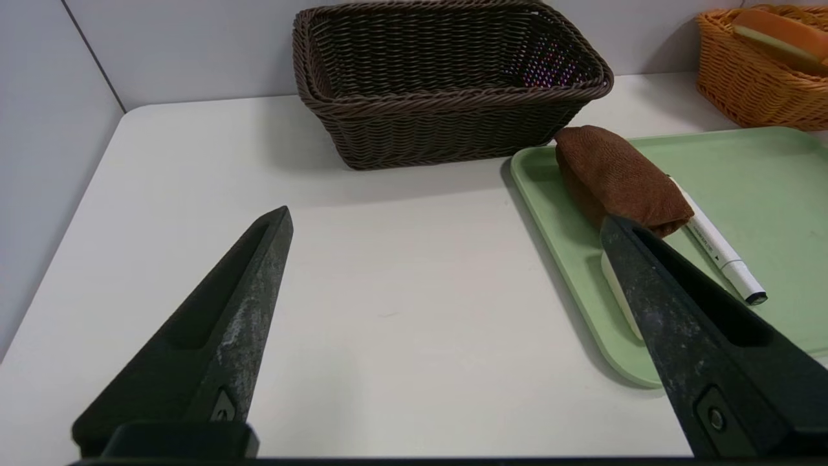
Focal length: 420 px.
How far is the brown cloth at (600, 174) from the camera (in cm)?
38.1
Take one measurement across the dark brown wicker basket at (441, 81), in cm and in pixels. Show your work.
Physical size: about 29.2 cm
Edge pixels: (298, 91), (608, 67)
Apparent size = sqrt((608 - 298)^2 + (91 - 67)^2) = 311 px
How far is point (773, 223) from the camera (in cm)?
40.6
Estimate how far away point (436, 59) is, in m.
0.515
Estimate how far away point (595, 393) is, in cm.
29.1
